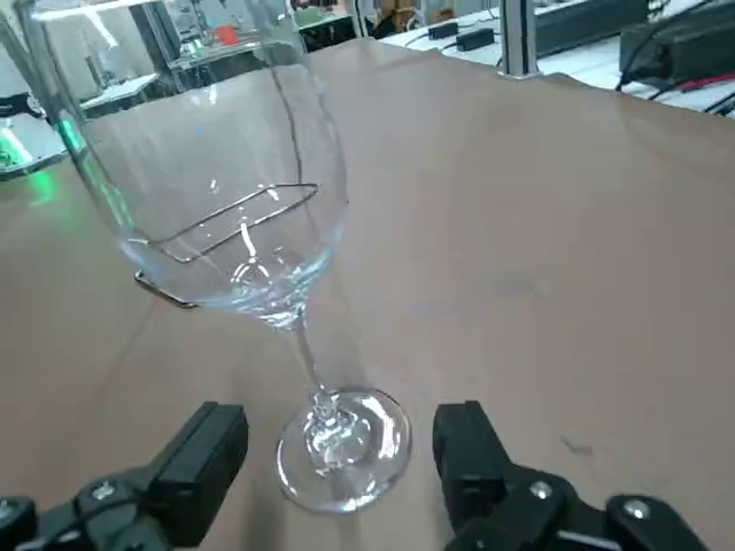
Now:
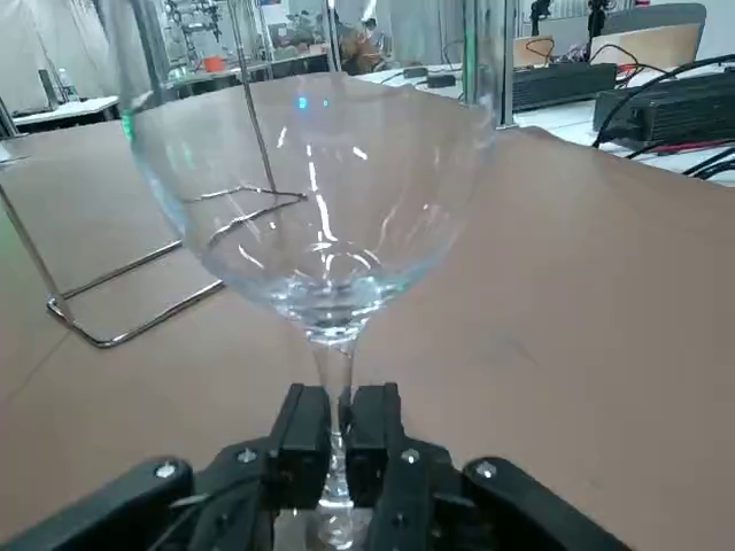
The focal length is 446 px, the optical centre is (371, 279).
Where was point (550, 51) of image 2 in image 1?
out of view
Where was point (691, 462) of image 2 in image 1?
[661, 365]
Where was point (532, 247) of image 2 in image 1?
[547, 197]
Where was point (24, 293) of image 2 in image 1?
[114, 269]
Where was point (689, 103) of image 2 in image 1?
[717, 34]
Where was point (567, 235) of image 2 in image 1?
[581, 183]
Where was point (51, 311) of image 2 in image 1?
[139, 282]
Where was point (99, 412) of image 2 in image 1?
[195, 356]
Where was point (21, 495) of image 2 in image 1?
[153, 414]
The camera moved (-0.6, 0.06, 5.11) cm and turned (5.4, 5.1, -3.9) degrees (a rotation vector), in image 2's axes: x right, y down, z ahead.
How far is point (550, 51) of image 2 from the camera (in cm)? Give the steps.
Match in image 1: out of view, so can't triangulate
Estimated depth: about 154.3 cm
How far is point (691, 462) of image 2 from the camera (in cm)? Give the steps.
Match in image 1: (661, 365)
Lens distortion: small
Without the rotation = (661, 365) rotated by (-5.4, -5.1, 3.9) degrees = (606, 422)
Parallax in x = 606 - 691 = -85 px
Pixels from centre = 606 - 371 = 235 px
Depth = (focal length * move right - pixels from centre * move ahead) / parallax = (446 * (-0.6) - 235 * 5.11) / (-85) = (-267.6 - 1200.85) / (-85) = -1468.45 / (-85) = 17.3 cm
